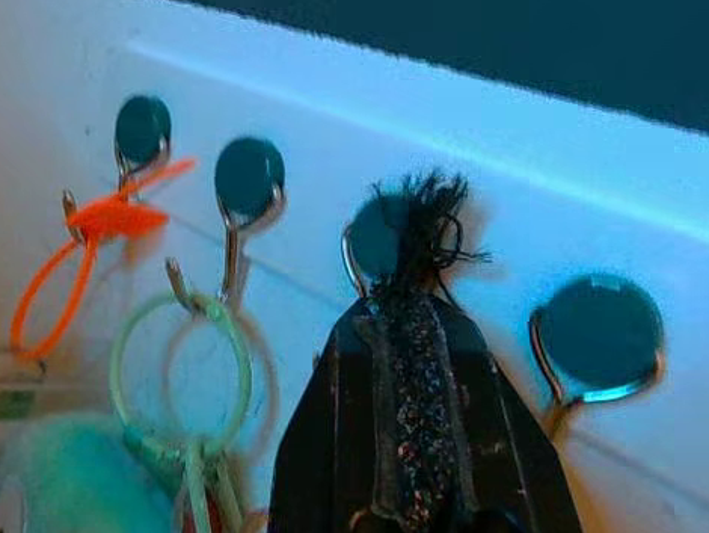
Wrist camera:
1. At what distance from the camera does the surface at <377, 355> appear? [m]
0.087 metres
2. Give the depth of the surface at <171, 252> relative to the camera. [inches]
6.2 inches
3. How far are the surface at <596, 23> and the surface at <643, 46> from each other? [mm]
9 millimetres
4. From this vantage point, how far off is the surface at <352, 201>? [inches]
5.1 inches
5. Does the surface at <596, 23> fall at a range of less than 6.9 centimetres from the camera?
nope
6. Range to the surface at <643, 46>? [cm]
10.2 centimetres
